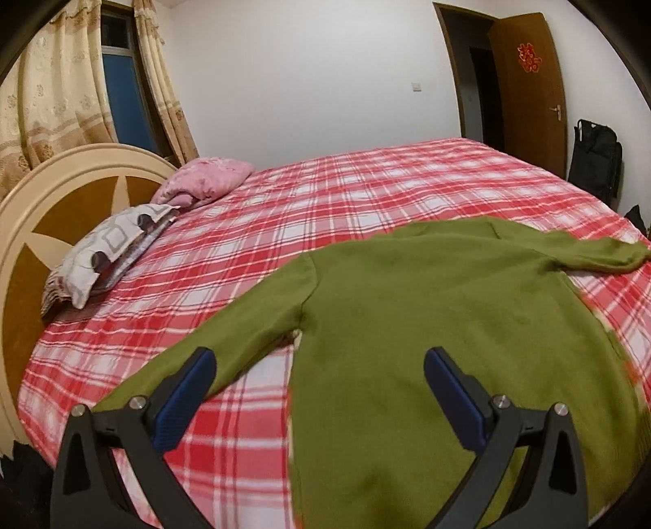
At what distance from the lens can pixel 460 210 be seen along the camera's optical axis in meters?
0.46

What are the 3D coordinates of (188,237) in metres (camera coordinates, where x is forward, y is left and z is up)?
(0.676, 0.392, 0.121)

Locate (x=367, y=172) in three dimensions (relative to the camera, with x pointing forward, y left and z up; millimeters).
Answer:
(826, -177, 377)

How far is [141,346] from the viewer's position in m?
0.32

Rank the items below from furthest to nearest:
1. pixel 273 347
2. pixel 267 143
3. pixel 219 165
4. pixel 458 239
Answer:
1. pixel 267 143
2. pixel 219 165
3. pixel 458 239
4. pixel 273 347

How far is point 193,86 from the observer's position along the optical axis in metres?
1.37

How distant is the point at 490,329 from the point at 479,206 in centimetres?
36.3

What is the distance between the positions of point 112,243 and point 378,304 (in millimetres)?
750

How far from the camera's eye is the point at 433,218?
0.46 meters

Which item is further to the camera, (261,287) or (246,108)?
(246,108)

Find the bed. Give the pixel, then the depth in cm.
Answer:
(366, 195), 63.2 cm

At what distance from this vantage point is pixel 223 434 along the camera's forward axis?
0.20m

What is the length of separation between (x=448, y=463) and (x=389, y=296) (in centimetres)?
20.3

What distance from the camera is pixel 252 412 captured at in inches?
8.45

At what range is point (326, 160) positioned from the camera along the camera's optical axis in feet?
3.96

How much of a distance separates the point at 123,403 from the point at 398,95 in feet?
8.22

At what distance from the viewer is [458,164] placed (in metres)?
0.75

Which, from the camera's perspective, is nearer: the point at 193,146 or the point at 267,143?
the point at 193,146
